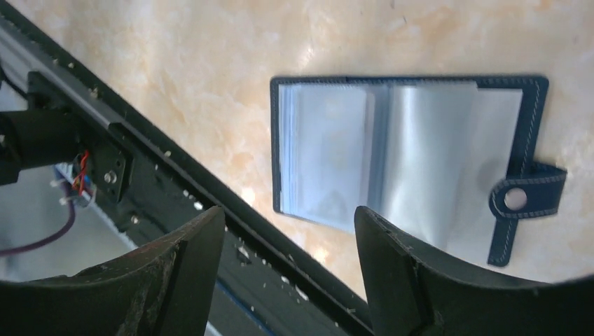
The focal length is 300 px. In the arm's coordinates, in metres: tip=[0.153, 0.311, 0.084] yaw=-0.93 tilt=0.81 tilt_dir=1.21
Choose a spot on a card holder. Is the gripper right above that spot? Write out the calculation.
Card holder: pixel (531, 185)
Spot straight below the gripper: (333, 184)
Offset right in the image ~ 0.101 m
Offset up in the image ~ 0.015 m
Image right, in the arm's axes = (cos(yaw), sin(yaw)) = (cos(-0.93), sin(-0.93)) = (0.598, -0.802)
Image up, in the arm's axes = (-sin(yaw), cos(yaw)) = (0.802, 0.598)
Move = offset right * image right + offset up * image up = 0.101 * (0.598, -0.802) + 0.015 * (0.802, 0.598) = (0.072, -0.072) m
Target = tip + move = (0.153, 0.311) + (0.072, -0.072) = (0.225, 0.239) m
Length of the move = sqrt(0.072**2 + (-0.072)**2) = 0.102 m
Lined up (within 0.02 m)? 0.102 >= 0.02, so no
